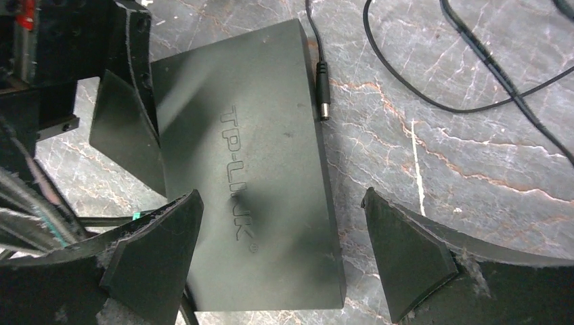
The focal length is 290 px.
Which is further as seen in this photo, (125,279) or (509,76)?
(509,76)

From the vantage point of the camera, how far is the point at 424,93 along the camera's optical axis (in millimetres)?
166

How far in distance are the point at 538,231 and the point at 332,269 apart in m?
0.108

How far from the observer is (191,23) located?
0.208m

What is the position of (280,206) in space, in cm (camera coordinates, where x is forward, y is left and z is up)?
(16.4, 0.3, -2.4)

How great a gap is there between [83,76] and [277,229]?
0.140m

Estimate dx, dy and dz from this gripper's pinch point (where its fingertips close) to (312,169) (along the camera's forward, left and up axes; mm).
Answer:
(10, -16, 13)

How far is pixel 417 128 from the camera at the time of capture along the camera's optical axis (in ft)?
0.546

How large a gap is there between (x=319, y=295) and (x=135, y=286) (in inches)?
4.05

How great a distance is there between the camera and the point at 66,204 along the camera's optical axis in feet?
0.427

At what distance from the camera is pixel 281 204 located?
6.45 inches

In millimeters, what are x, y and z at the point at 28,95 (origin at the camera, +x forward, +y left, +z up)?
(146, 129, 34)

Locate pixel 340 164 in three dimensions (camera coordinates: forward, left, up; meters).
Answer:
(0.178, -0.033, 0.000)

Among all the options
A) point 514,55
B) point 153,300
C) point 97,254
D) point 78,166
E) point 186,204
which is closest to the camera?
point 97,254

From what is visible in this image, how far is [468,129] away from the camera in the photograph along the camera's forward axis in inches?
6.27

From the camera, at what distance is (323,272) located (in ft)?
0.514

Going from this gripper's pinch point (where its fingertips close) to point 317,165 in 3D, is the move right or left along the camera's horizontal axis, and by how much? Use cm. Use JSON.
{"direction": "right", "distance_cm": 1.9}

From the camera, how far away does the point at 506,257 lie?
0.219ft

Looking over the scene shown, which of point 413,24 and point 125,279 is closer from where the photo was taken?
point 125,279

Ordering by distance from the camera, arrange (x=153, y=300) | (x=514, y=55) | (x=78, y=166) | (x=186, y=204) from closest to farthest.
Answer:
(x=153, y=300)
(x=186, y=204)
(x=514, y=55)
(x=78, y=166)

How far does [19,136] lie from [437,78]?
0.223 metres

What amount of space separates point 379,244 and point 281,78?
0.099m

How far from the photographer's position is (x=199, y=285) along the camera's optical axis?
0.583 feet

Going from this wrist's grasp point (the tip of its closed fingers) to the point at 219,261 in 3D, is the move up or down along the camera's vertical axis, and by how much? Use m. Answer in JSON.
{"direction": "down", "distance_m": 0.041}

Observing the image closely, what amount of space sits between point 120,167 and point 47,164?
0.096 metres

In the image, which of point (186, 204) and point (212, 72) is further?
point (212, 72)

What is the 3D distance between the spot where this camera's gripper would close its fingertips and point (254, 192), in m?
0.025
